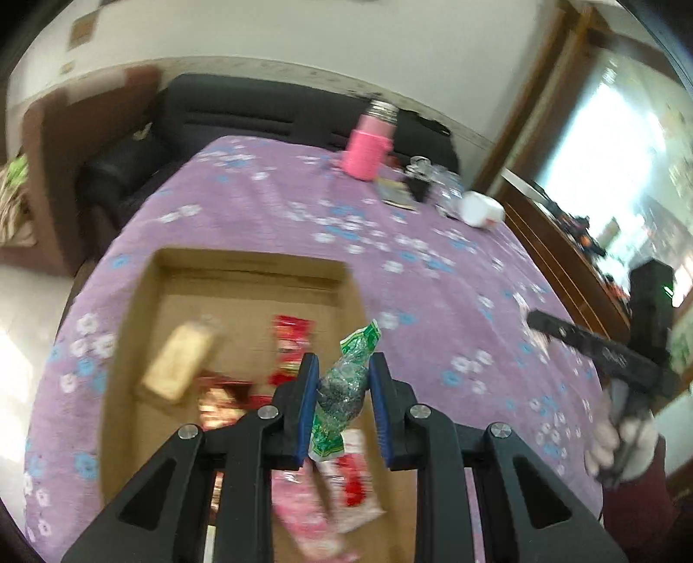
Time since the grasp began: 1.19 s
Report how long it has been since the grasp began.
1.19 s
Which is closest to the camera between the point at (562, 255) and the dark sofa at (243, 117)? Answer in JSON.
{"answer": "point at (562, 255)"}
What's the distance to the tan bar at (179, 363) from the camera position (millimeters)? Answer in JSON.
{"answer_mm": 174}
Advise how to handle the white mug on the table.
Grip it gently and keep it upright
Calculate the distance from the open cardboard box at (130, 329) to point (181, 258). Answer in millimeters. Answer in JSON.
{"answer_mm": 92}
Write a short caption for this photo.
Gripper holding a wrapped sweet over a box
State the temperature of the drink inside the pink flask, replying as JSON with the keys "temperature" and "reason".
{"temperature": null, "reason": "The photo can't show how warm the contents are."}
